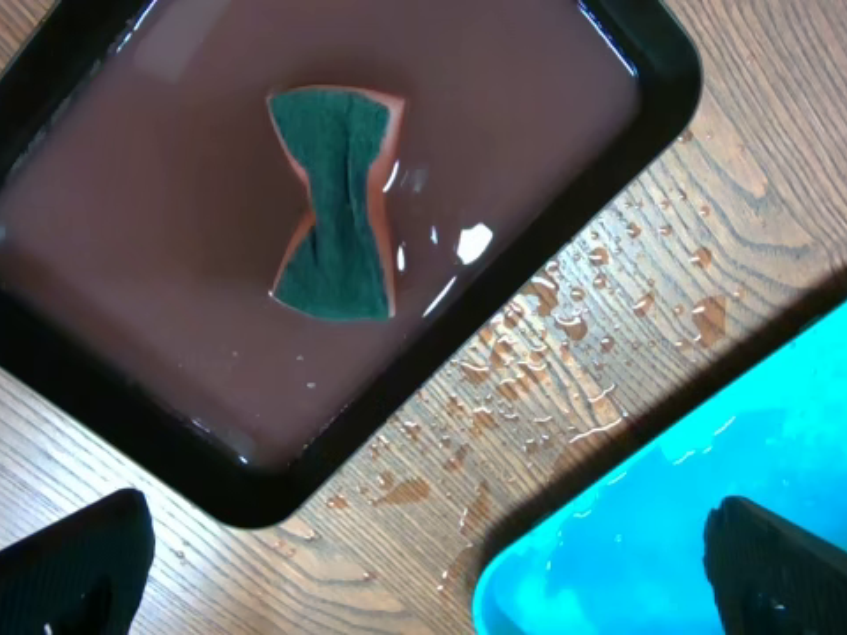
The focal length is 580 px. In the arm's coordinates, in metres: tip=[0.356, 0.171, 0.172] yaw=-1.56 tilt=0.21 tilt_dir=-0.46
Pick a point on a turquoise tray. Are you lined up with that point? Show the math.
Turquoise tray: pixel (782, 461)
Going straight down, the gripper lands at: (394, 303)
Gap right in the image ≈ 0.210 m
Gap up in the image ≈ -0.096 m
Image right, in the arm's axes = (cos(yaw), sin(yaw)) = (cos(-1.56), sin(-1.56)) = (0.011, -1.000)
Image up, in the arm's axes = (-sin(yaw), cos(yaw)) = (1.000, 0.011)
Move = gap right × image right + gap up × image up = 0.210 × (0.011, -1.000) + (-0.096) × (1.000, 0.011) = (-0.094, -0.211) m
Goal = tip + move = (0.356, 0.171) + (-0.094, -0.211) = (0.262, -0.040) m
Length of the move = √((-0.094)² + (-0.211)²) = 0.231 m
Lined up (within 0.02 m)? 0.231 ≥ 0.02, so no
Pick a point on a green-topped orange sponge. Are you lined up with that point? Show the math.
Green-topped orange sponge: pixel (334, 201)
Going straight down, the gripper lands at: (394, 303)
Gap right in the image ≈ -0.023 m
Gap up in the image ≈ 0.041 m
Image right, in the arm's axes = (cos(yaw), sin(yaw)) = (cos(-1.56), sin(-1.56)) = (0.011, -1.000)
Image up, in the arm's axes = (-sin(yaw), cos(yaw)) = (1.000, 0.011)
Move = gap right × image right + gap up × image up = -0.023 × (0.011, -1.000) + 0.041 × (1.000, 0.011) = (0.041, 0.023) m
Goal = tip + move = (0.356, 0.171) + (0.041, 0.023) = (0.397, 0.194) m
Length of the move = √(0.041² + 0.023²) = 0.047 m
Lined up (within 0.02 m)? 0.047 ≥ 0.02, so no
